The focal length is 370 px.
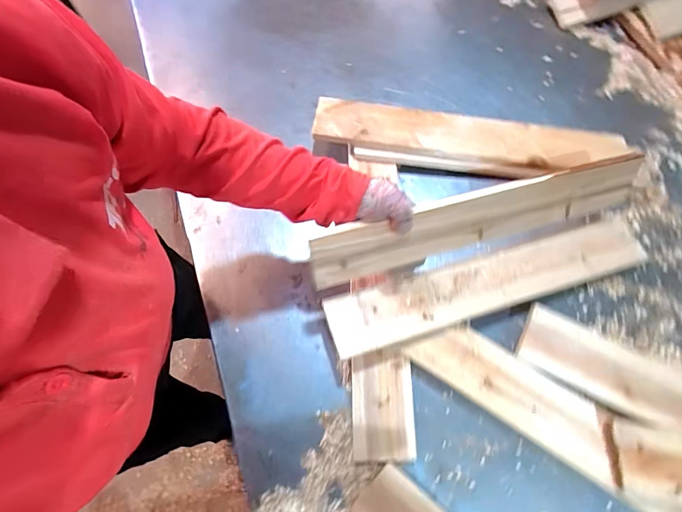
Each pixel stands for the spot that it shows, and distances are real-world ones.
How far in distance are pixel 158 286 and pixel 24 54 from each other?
5.64 inches

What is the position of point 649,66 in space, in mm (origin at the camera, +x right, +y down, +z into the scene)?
(586, -359, 711)

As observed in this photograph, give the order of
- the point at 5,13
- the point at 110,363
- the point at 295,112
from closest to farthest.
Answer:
the point at 5,13, the point at 110,363, the point at 295,112

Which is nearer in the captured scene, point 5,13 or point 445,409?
point 5,13

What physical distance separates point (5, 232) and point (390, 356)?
0.43 meters

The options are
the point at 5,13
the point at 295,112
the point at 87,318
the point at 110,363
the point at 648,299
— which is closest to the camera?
the point at 5,13

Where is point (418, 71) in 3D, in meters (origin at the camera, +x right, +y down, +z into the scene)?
(0.154, -0.364, 0.740)

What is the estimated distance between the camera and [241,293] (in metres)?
0.56

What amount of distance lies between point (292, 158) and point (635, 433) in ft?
1.73

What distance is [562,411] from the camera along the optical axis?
47.8 centimetres

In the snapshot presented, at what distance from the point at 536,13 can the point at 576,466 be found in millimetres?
825

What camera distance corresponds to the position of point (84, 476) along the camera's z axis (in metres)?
0.22

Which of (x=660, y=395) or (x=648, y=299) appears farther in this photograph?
(x=648, y=299)

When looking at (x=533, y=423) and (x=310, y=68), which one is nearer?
(x=533, y=423)

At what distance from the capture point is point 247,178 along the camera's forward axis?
0.40 m

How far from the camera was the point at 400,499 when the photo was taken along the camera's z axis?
44.4 centimetres

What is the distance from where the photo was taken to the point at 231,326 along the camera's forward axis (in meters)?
0.54

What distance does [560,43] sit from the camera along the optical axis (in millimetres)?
732

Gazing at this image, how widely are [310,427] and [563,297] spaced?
1.332ft

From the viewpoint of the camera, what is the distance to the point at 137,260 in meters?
0.24

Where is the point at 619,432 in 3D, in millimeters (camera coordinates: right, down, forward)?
(344, 217, 462)

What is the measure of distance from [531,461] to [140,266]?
20.04 inches

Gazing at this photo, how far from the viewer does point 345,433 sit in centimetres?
48.3
